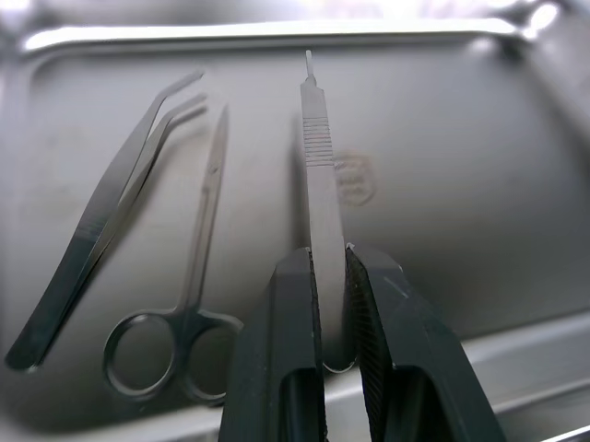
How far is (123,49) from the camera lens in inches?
6.63

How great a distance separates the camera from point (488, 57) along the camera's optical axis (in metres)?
0.22

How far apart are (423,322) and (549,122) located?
0.19 metres

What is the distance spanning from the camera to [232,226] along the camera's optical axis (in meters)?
0.14

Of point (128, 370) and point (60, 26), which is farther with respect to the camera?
point (60, 26)

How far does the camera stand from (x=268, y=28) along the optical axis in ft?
0.60

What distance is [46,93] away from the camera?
0.497 ft

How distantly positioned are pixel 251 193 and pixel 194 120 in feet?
0.15

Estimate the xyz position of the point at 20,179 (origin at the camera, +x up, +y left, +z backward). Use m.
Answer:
(0.014, 0.099, -0.130)

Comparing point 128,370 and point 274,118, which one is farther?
point 274,118

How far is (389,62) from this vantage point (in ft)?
0.66

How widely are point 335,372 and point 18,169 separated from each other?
0.428 ft

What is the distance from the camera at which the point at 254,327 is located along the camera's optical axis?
6.7 cm

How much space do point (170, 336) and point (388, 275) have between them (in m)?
0.07

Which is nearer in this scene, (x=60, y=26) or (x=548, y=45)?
(x=60, y=26)

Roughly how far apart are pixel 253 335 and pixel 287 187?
0.09 m

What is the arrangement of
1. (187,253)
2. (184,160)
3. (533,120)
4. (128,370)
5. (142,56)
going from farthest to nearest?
(533,120)
(142,56)
(184,160)
(187,253)
(128,370)

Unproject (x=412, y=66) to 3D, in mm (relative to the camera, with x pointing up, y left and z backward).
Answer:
(85, -66, -205)

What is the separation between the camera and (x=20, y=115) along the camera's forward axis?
0.14 m

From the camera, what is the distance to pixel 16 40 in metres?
0.15

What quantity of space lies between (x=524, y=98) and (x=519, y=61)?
2.9 cm

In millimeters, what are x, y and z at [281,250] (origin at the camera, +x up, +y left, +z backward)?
(-12, 5, -134)

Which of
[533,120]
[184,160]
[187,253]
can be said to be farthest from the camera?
[533,120]
